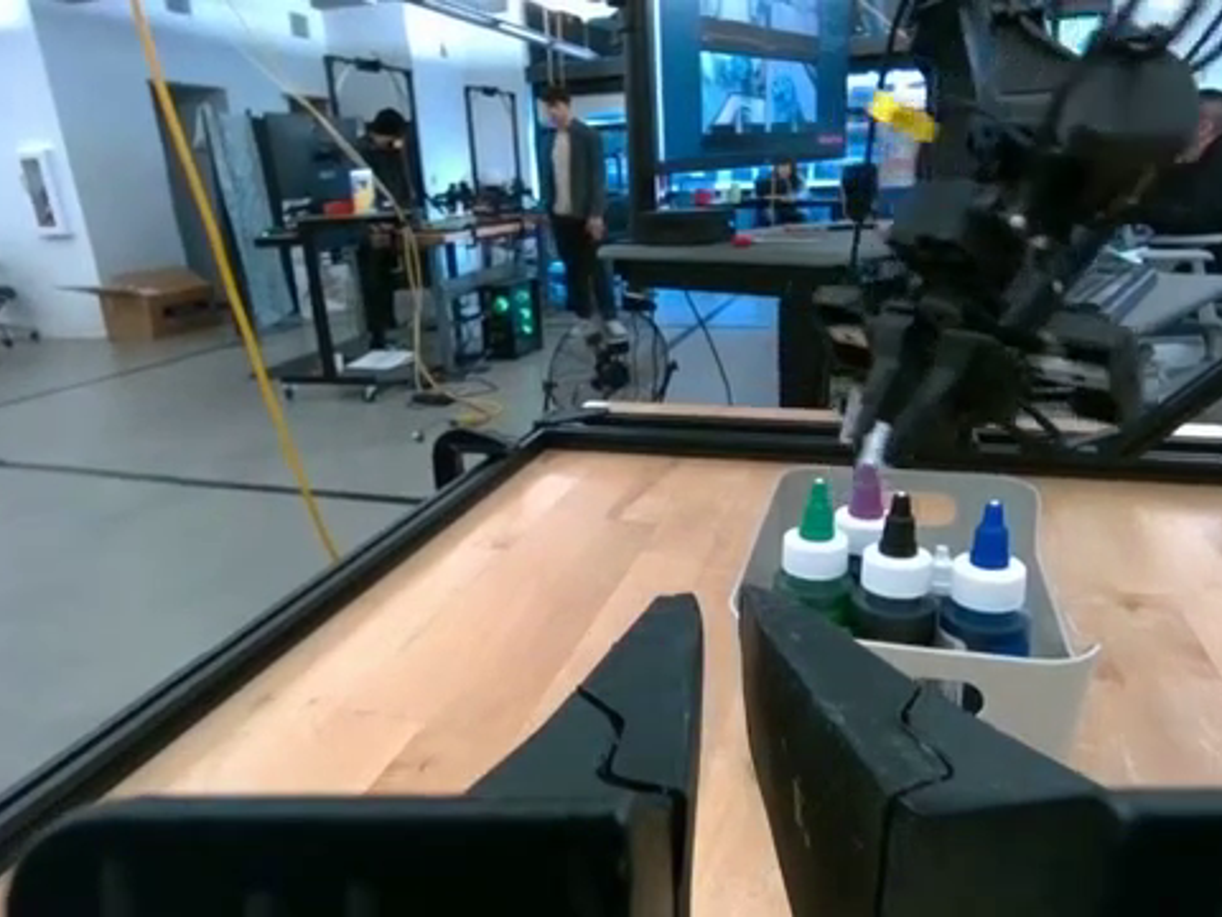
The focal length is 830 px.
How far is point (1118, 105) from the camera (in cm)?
37.9
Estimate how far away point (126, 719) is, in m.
0.40
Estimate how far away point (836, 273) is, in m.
1.09
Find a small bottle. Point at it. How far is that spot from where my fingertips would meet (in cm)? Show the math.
Where the fingertips would meet: pixel (711, 612), depth ≈ 11.0 cm
Small bottle: pixel (981, 615), depth ≈ 31.9 cm
Forward = object depth - fingertip depth = 31.9 - 11.0 = 20.9 cm
Right of the fingertips ≈ 12.4 cm
Down from the fingertips ≈ 3.8 cm
Distance = sqrt(forward^2 + right^2 + down^2) = sqrt(20.9^2 + 12.4^2 + 3.8^2) = 24.6 cm
